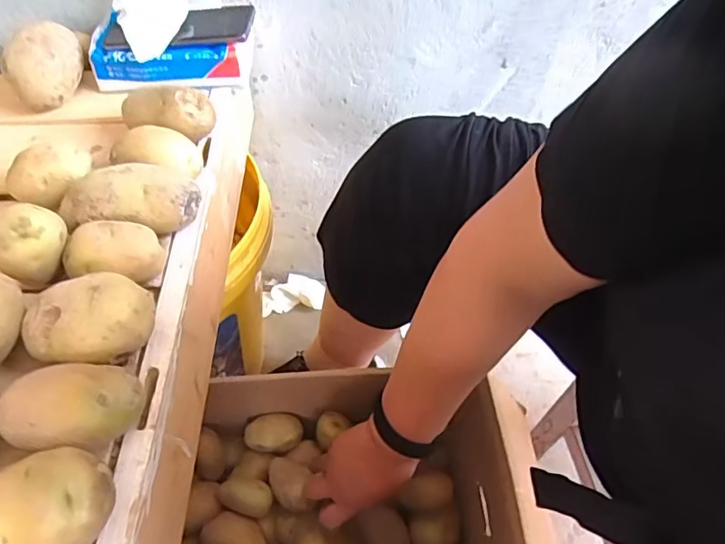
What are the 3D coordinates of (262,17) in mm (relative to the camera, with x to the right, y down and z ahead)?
(-111, -276, 583)

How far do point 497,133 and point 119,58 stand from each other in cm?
37.4

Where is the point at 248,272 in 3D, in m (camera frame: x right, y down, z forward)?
(-0.126, 0.000, 0.578)

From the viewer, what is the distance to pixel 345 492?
0.53 m

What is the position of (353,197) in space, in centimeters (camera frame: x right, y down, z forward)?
(-0.9, -6.7, 48.8)

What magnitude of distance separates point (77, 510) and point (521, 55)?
612mm

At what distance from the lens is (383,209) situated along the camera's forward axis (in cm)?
47.7

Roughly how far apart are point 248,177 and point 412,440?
378mm

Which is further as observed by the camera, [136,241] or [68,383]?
[136,241]

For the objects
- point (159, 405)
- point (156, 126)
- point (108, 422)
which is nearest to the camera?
point (108, 422)

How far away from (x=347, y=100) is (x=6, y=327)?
0.48m

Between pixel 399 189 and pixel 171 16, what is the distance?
0.32 meters

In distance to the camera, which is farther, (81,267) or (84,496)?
(81,267)

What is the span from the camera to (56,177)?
1.388 feet

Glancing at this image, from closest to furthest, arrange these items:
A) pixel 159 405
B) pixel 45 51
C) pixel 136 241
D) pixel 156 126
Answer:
1. pixel 159 405
2. pixel 136 241
3. pixel 156 126
4. pixel 45 51

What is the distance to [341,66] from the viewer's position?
0.64 metres

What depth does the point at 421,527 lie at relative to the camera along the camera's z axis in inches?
25.40

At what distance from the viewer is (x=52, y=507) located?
0.26 meters

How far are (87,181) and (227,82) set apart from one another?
0.21 m

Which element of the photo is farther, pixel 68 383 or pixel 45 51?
pixel 45 51

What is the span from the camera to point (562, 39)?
61.8cm

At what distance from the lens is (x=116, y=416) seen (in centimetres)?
30.1

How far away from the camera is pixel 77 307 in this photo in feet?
1.06
